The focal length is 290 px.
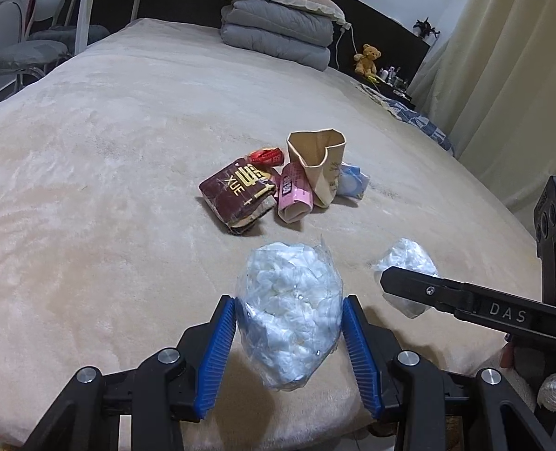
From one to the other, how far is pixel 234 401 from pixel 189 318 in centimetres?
6.4

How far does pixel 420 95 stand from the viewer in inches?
74.51

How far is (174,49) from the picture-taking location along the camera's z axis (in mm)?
764

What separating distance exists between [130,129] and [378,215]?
343 millimetres

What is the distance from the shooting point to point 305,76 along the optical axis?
1.033 meters

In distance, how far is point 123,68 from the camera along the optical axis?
0.484m

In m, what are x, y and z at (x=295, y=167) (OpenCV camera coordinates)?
(0.019, -0.063, 0.306)

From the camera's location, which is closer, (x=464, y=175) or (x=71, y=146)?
(x=71, y=146)

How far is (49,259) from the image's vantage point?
6.34 inches

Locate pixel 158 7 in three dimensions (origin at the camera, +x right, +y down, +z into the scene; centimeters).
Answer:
(-77.7, -138.8, 131.9)

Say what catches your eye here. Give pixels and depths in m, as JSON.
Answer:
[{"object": "tan paper bag", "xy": [320, 158], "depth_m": 0.305}, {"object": "pink carton", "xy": [294, 195], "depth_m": 0.280}, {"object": "red wrapper", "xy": [265, 155], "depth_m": 0.300}, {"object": "blue-white crumpled pack", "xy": [353, 182], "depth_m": 0.345}, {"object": "brown snack wrapper", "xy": [239, 193], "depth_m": 0.257}]

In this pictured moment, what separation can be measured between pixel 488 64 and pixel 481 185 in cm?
112.1

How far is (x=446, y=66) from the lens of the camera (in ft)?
5.194

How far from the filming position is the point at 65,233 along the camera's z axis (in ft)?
0.597

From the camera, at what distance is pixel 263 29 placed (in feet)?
4.027

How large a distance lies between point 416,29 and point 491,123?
3.864 ft

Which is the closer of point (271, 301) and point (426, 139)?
point (271, 301)
